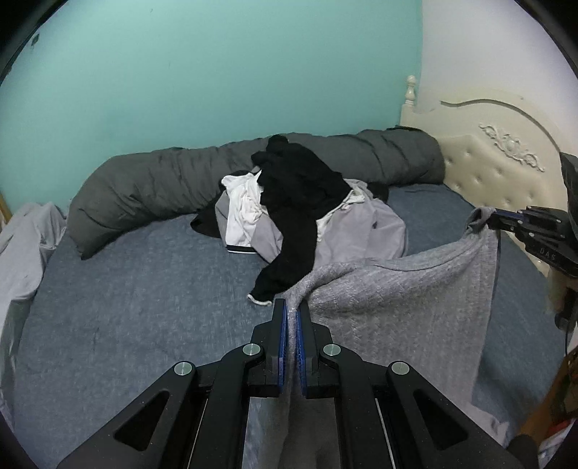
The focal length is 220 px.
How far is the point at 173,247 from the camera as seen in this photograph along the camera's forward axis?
2.037 ft

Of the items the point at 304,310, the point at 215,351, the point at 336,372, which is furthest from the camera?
the point at 215,351

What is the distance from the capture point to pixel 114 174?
0.59m

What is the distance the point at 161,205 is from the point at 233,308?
45.3 cm

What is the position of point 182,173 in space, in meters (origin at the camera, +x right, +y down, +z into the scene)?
(-0.380, -0.260, 0.703)

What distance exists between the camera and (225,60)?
0.69m

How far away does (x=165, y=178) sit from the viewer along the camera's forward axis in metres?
0.67

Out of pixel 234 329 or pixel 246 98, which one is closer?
pixel 234 329

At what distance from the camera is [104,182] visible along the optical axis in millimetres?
562

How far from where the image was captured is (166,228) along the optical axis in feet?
2.23

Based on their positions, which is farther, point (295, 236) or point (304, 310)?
point (295, 236)

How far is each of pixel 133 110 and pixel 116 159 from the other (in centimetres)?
26.5

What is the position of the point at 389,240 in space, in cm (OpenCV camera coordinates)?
(28.2, -1.8, 58.3)

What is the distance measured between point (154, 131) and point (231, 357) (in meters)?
1.08

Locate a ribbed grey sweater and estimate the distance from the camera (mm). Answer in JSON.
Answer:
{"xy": [397, 310], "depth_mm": 123}

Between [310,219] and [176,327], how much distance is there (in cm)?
43.8

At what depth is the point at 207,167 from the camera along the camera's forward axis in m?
0.74

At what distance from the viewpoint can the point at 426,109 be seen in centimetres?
94.8
